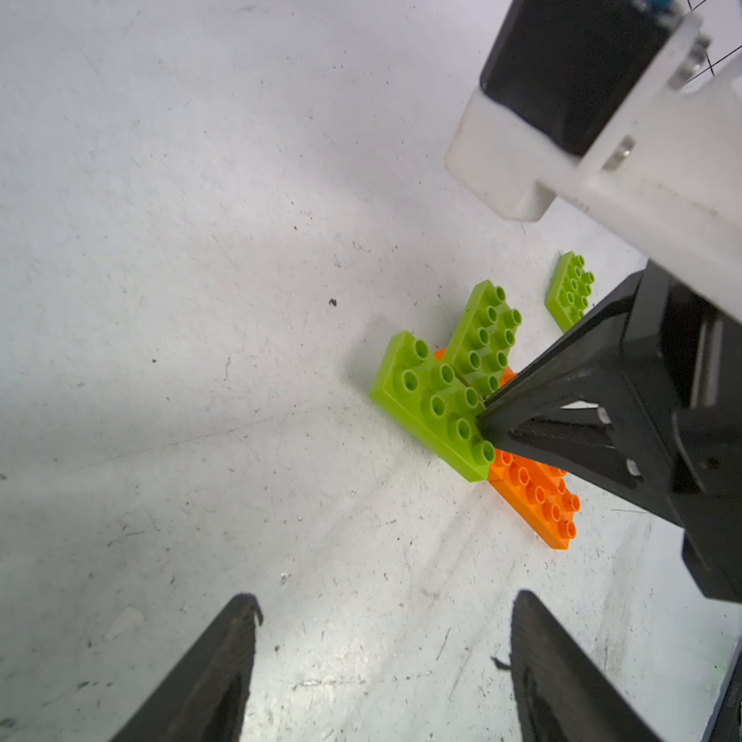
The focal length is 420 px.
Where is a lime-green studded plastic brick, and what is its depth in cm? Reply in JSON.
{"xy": [418, 390], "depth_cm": 17.2}
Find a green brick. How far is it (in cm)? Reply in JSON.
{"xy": [567, 300], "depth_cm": 29.8}
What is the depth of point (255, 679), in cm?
12.9
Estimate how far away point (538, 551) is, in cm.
23.3
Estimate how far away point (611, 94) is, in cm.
8.3
